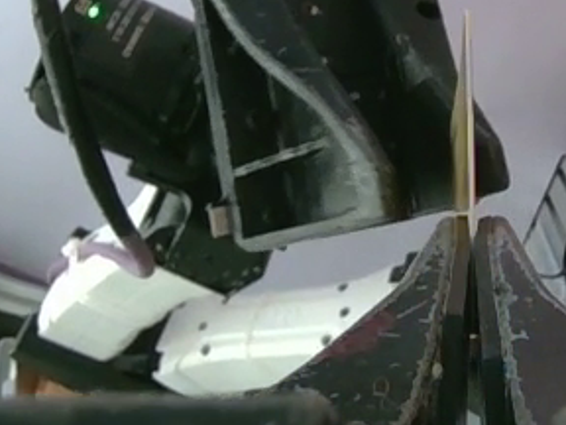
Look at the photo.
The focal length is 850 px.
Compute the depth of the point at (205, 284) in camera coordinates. It's about 43.6cm away.
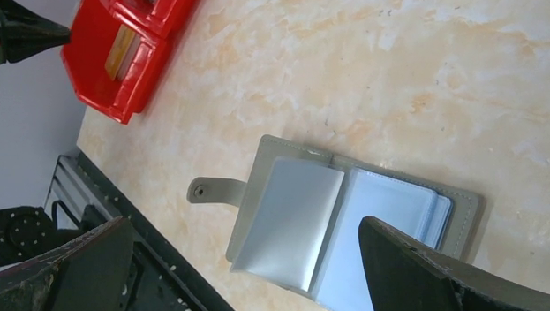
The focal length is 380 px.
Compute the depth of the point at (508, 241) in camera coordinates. It's about 20.1cm away.
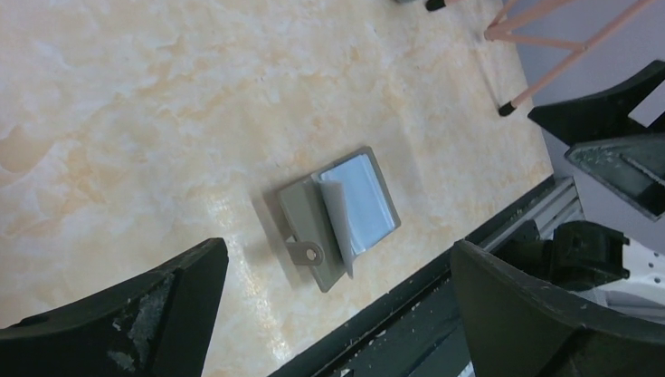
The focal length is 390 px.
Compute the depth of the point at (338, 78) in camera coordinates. It's about 45.8cm away.
